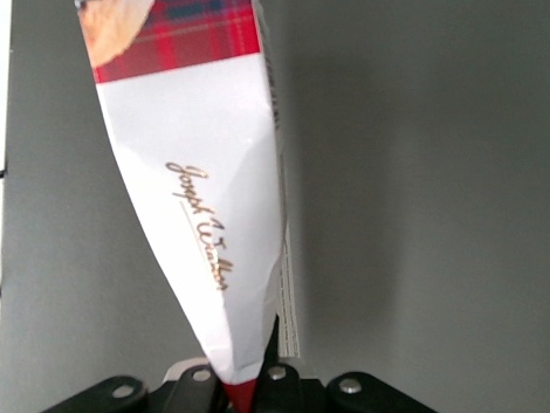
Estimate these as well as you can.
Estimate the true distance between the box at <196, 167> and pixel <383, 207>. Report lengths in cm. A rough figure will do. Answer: ~21 cm
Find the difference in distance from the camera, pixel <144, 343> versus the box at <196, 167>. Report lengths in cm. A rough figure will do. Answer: ~23 cm
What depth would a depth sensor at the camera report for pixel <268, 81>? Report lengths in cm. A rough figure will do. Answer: ~10 cm
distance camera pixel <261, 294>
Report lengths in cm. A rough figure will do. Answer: ~11 cm
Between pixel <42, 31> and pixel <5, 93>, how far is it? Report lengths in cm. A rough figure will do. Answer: ~6 cm
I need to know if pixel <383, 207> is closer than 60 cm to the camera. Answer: yes
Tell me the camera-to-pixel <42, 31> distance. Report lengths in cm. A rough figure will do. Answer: ~32 cm
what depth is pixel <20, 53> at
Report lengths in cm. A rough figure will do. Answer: ~33 cm
